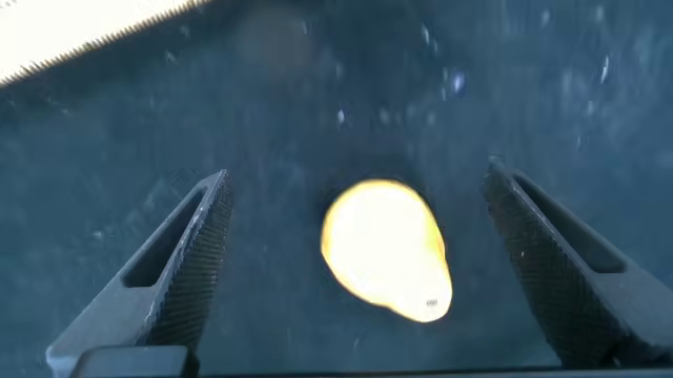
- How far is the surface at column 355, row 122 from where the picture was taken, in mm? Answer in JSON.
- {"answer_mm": 217}
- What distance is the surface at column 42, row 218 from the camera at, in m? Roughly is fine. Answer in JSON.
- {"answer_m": 0.21}
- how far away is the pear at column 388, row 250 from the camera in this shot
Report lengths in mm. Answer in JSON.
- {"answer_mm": 164}
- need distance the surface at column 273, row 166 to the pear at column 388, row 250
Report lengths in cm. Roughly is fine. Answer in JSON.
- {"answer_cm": 9}
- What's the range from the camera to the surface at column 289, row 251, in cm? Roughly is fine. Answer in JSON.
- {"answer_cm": 23}
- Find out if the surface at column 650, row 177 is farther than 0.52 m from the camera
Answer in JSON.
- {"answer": false}
